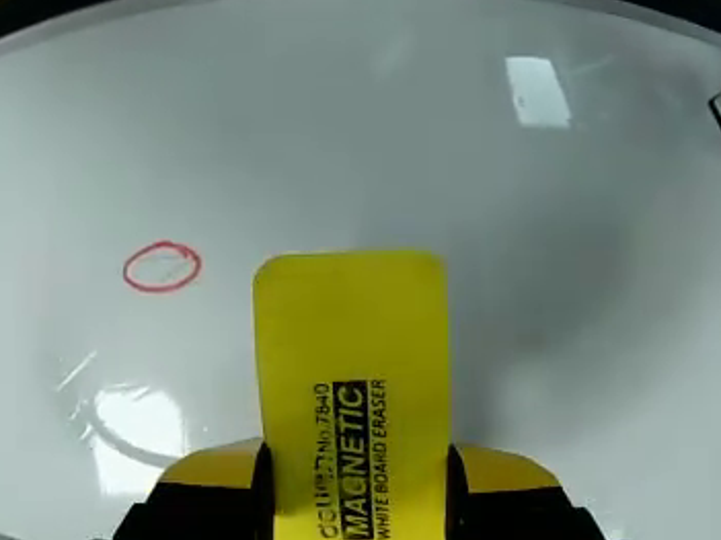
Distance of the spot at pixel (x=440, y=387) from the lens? ~9.3 centimeters
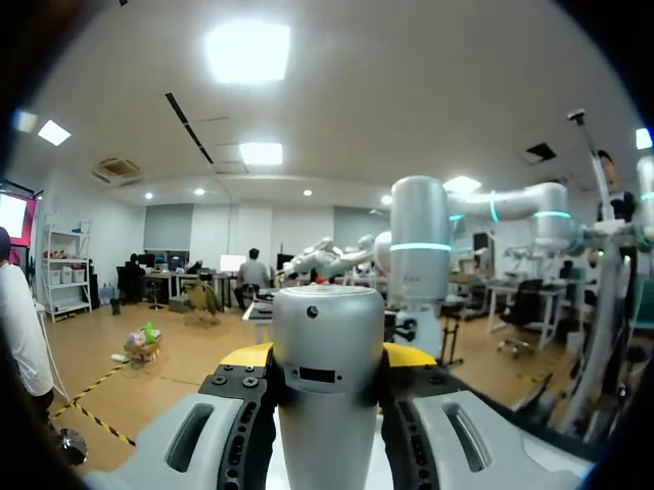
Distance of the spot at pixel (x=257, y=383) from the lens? ~6.5 centimeters
